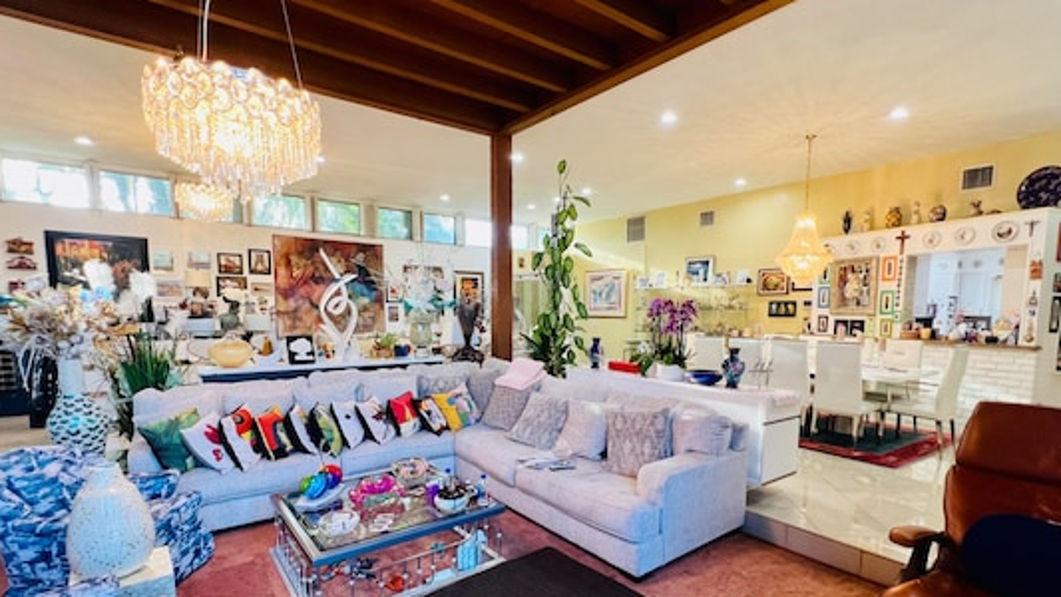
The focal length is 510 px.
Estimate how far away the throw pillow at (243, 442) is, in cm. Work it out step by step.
Edges: (232, 412), (250, 468)
Real size: about 36.3 cm
Size in the image = sqrt((250 - 232)^2 + (468 - 412)^2) = 59 px
Depth = focal length * real size / size in the image = 510 * 36.3 / 59 = 313.8 cm
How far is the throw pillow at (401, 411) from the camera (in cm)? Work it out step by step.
Edges: (399, 395), (410, 436)
Real size: about 31.7 cm
Size in the image = sqrt((410 - 399)^2 + (436 - 395)^2) = 42 px
Depth = focal length * real size / size in the image = 510 * 31.7 / 42 = 384.9 cm
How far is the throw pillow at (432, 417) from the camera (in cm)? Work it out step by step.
Edges: (422, 398), (440, 435)
Real size: about 31.6 cm
Size in the image = sqrt((440 - 422)^2 + (435 - 398)^2) = 41 px
Depth = focal length * real size / size in the image = 510 * 31.6 / 41 = 393.1 cm
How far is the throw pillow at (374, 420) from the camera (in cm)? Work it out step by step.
Edges: (367, 398), (384, 442)
Real size: about 33.8 cm
Size in the image = sqrt((384 - 367)^2 + (442 - 398)^2) = 47 px
Depth = focal length * real size / size in the image = 510 * 33.8 / 47 = 366.8 cm
